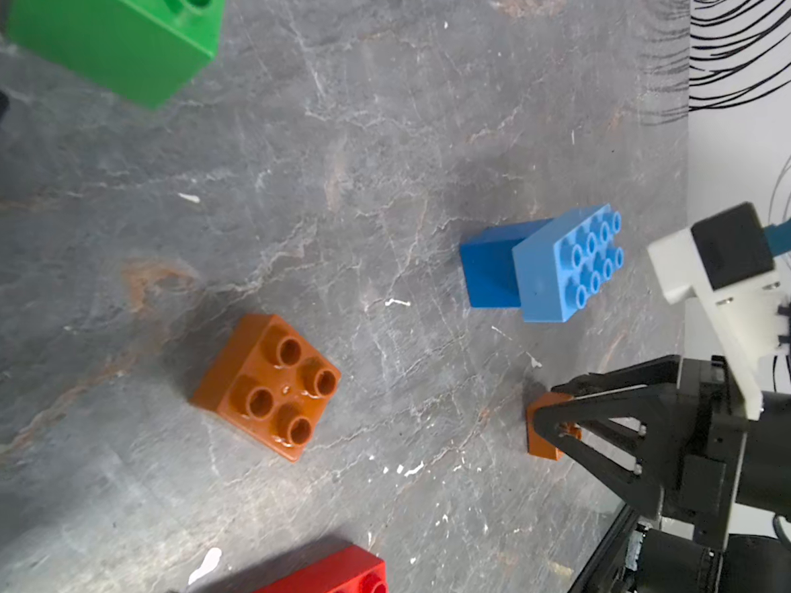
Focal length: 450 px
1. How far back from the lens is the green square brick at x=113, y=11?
8.6 cm
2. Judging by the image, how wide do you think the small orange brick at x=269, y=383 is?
3.5 cm
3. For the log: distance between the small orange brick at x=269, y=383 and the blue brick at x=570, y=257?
12.6 cm
